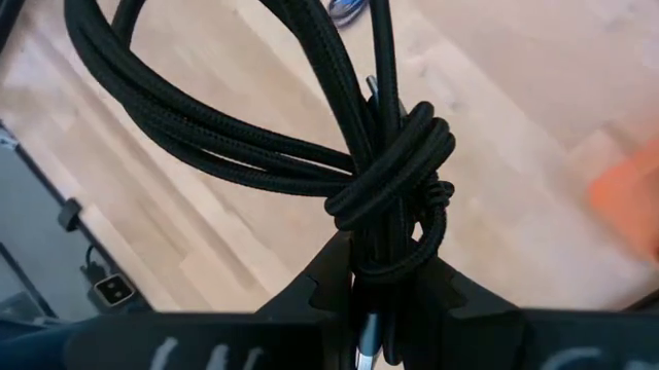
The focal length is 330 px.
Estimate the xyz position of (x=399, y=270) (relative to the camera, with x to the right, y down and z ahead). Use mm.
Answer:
(16, 20, 79)

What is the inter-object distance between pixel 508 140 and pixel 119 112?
20.39 inches

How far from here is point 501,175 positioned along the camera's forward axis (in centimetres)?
34.6

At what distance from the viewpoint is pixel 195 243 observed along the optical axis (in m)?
0.481

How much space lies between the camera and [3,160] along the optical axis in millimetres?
581

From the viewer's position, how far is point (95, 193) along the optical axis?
52.6cm

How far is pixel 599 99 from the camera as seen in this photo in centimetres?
31.1

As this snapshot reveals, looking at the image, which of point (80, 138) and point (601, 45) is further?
point (80, 138)

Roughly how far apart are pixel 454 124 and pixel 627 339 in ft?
1.131

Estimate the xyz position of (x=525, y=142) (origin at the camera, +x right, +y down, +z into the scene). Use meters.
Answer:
(0.198, -0.045, 0.336)

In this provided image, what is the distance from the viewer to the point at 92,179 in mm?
524

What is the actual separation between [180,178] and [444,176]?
0.354m

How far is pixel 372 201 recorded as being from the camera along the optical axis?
0.079 m

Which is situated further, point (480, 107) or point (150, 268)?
point (150, 268)

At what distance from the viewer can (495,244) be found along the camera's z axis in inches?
14.08

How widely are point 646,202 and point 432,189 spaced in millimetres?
353

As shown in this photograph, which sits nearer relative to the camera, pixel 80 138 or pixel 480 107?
pixel 480 107

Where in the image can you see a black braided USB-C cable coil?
(258, 135)
